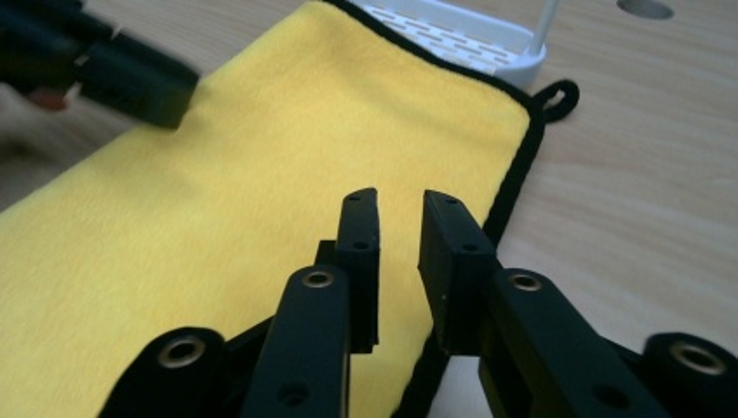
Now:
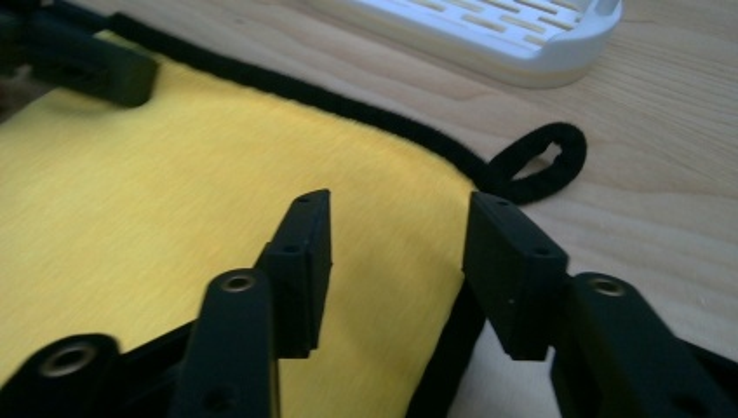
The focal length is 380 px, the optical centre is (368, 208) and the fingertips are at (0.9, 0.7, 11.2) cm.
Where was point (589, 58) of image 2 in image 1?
[526, 82]
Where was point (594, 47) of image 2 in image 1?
[528, 76]
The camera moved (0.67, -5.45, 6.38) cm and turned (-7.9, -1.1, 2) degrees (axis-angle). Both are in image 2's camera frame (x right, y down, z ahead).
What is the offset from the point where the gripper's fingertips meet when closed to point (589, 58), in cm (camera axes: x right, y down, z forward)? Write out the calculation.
Same point in image 1: (526, 82)
Lens distortion: small
Without the rotation = (526, 82) rotated by (7.9, 1.1, -2) degrees = (539, 13)
Disparity in x = 539 − 589 = -50 px
Pixels from centre = 539 − 368 = 171 px
Depth = (focal length × move right − pixels from centre × move ahead) / disparity = (380 × 0.67 − 171 × 6.38) / (-50) = (254.6 − 1090.98) / (-50) = -836.38 / (-50) = 16.7 cm
Right of the camera = (x − centre x) × depth / focal length = (589 − 368) × 16.7 / 380 = 9.7 cm
Down from the camera = (y − centre y) × depth / focal length = (58 − 208) × 16.7 / 380 = -6.6 cm
Offset = (right, down, depth) − fingertips = (9.7, -6.6, 16.7) − (0.9, 0.7, 11.2) = (8.8, -7.3, 5.5) cm
Between the fingers? no
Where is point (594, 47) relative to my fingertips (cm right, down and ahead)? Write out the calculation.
Same point in image 1: (528, 76)
Lens distortion: small
Without the rotation = (528, 76) rotated by (7.9, 1.1, -2) degrees = (541, 6)
Disparity in x = 541 − 594 = -53 px
Pixels from centre = 541 − 368 = 173 px
Depth = (focal length × move right − pixels from centre × move ahead) / disparity = (380 × 0.67 − 173 × 6.38) / (-53) = (254.6 − 1103.74) / (-53) = -849.14 / (-53) = 16.0 cm
Right of the camera ≈ 9.7 cm
Down from the camera ≈ -6.8 cm
Offset = (right, down, depth) − fingertips = (9.7, -6.8, 16.0) − (0.9, 0.7, 11.2) = (8.8, -7.5, 4.8) cm
Between the fingers? no
